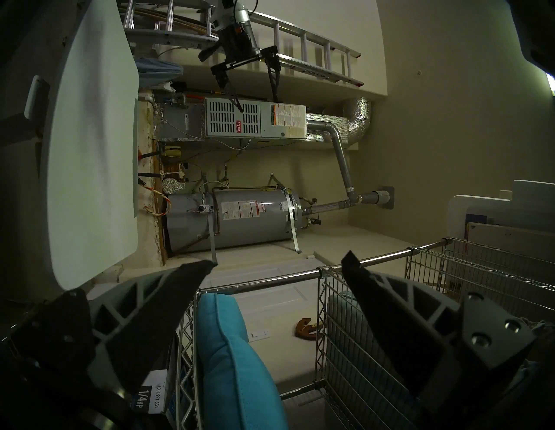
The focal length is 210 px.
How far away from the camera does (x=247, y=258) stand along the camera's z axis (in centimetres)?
208.2

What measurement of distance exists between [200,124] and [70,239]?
188.6cm

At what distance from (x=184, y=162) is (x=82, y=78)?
215.4 centimetres

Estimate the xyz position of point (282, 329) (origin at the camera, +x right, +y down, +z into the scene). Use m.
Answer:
(0.044, 0.620, 1.040)

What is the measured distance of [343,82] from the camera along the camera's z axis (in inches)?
85.49

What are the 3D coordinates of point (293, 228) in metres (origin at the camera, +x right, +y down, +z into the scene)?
(0.212, 0.209, 2.333)

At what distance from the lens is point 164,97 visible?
1785 millimetres

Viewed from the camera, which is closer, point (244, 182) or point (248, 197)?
point (248, 197)

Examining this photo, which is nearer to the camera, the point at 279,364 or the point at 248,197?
the point at 279,364

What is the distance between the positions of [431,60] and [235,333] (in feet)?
9.31

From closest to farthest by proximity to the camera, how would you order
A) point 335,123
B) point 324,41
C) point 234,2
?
point 234,2, point 324,41, point 335,123

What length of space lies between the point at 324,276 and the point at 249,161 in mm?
2285

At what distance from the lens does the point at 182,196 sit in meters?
2.03

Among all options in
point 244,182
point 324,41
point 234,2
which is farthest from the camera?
point 244,182

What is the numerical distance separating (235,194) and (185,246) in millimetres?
734

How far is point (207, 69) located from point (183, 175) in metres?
1.02

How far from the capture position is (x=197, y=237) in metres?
2.02

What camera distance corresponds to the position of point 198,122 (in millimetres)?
1930

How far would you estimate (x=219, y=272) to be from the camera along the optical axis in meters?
1.84

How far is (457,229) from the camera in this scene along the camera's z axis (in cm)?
80.2

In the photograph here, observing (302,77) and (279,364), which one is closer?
(279,364)

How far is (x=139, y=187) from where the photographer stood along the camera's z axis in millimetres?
1652

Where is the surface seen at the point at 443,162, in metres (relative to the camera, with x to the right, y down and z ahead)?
(1.688, -0.473, 1.873)
